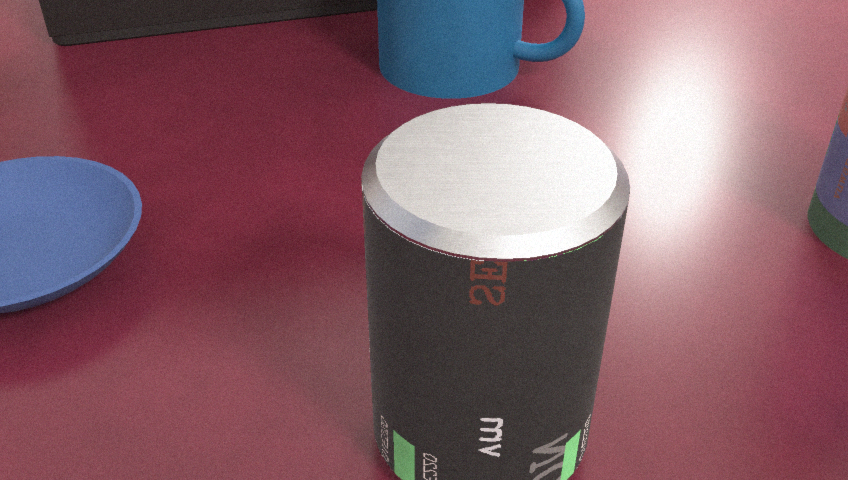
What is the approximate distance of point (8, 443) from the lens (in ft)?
1.021

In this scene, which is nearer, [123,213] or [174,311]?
[174,311]

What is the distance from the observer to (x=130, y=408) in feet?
1.063

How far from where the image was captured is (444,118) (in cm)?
26.9

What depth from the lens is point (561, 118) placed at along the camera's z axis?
10.58 inches

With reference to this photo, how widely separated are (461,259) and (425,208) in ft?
0.057

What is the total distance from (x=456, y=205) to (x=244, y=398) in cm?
13.6

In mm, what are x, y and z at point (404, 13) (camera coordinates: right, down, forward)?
(-10, -120, 481)

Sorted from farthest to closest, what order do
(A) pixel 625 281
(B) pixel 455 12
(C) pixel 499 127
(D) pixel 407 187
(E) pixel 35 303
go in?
1. (B) pixel 455 12
2. (A) pixel 625 281
3. (E) pixel 35 303
4. (C) pixel 499 127
5. (D) pixel 407 187

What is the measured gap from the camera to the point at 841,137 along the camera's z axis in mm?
380

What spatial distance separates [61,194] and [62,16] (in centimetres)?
17.5

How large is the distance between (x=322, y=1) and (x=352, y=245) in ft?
0.786

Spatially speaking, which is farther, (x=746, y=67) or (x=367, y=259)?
(x=746, y=67)

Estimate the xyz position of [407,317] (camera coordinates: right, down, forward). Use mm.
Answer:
(-4, 21, 247)

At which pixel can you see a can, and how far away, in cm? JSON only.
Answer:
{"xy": [489, 290], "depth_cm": 22.9}

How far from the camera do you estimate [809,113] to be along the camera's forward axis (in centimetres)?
49.1

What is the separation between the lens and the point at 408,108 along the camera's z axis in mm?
494

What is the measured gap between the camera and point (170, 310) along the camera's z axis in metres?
0.365
